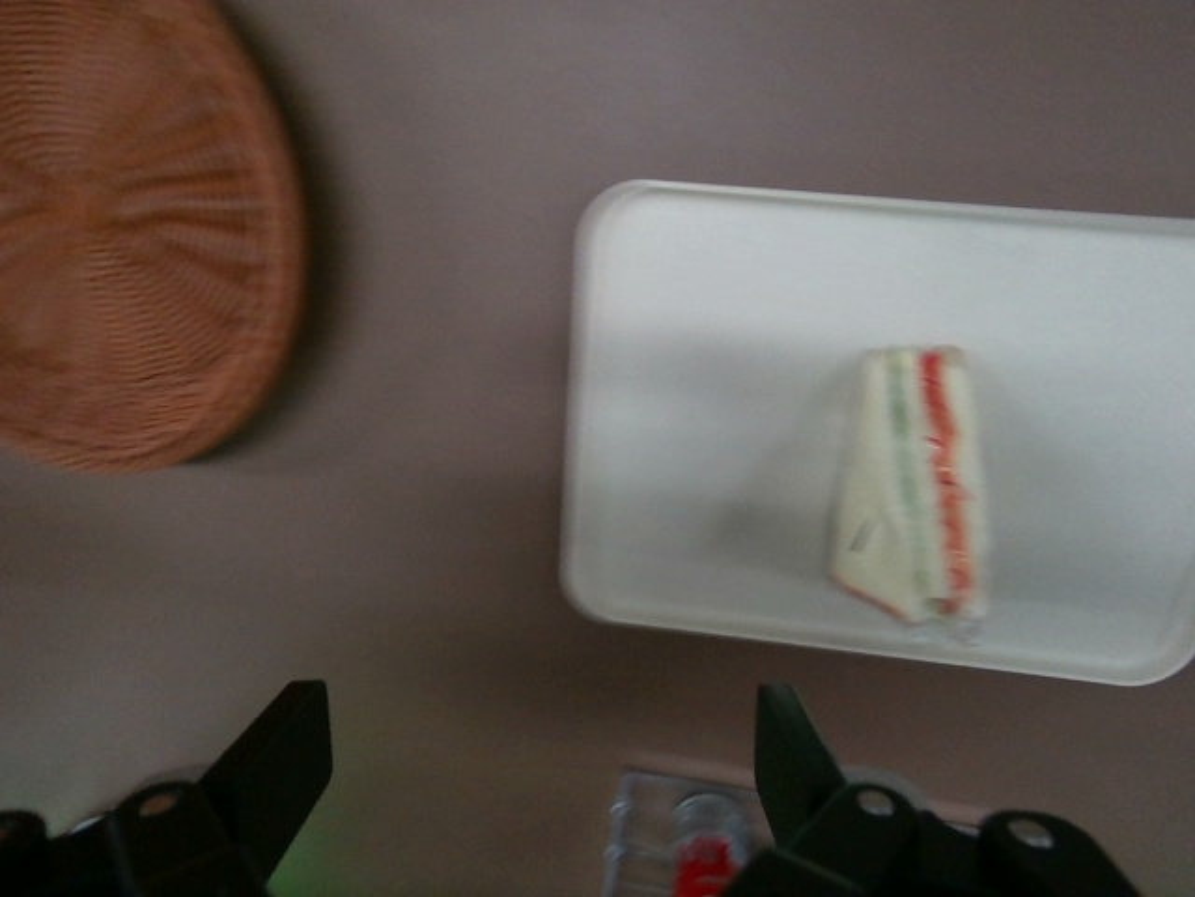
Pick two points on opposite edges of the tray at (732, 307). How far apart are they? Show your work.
True size ~ 26.8 cm
Opposite edges: (871, 652), (903, 201)
Size in pixels = sqrt((903 - 871)**2 + (652 - 201)**2) = 452 px
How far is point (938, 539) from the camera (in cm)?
35.6
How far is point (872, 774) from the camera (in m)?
0.488
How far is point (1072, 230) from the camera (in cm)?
35.8
